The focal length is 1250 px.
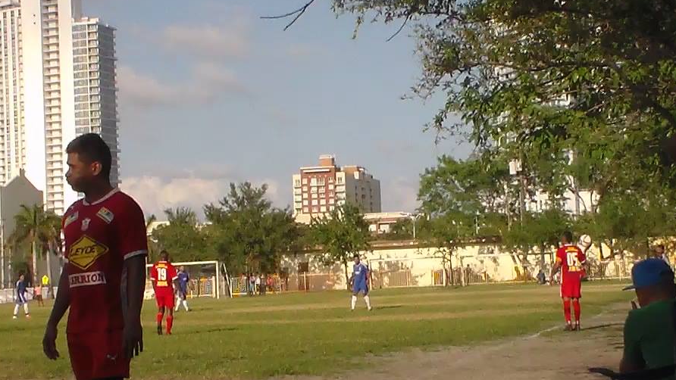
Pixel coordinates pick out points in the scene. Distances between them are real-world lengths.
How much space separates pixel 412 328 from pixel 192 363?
899 cm

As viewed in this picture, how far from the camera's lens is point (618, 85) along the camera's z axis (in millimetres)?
17271

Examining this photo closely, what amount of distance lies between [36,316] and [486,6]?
137 feet

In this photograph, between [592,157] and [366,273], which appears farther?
[366,273]

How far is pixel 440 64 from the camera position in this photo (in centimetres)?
1803

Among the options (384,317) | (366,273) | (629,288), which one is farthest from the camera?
(366,273)

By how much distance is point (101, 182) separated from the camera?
22.6ft

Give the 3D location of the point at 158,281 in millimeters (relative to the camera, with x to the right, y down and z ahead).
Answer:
(-4134, 2122, 28811)

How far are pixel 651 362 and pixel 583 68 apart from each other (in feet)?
42.1

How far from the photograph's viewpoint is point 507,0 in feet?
50.9

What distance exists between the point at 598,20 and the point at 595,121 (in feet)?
12.1

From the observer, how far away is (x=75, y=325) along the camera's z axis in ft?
21.8

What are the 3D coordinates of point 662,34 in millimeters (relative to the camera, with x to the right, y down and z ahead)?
(3731, -1789, 14239)

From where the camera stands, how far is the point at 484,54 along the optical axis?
17.9m

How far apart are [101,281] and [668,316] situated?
3.12 meters

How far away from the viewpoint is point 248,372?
52.7ft

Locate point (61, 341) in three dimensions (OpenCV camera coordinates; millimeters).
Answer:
(-6135, 3356, 27793)

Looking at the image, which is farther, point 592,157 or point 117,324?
point 592,157

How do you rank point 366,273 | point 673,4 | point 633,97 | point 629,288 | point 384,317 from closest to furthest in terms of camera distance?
1. point 629,288
2. point 673,4
3. point 633,97
4. point 384,317
5. point 366,273

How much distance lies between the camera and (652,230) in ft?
258

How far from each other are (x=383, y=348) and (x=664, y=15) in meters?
8.14

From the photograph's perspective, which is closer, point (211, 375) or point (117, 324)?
point (117, 324)

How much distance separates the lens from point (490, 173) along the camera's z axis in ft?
65.2
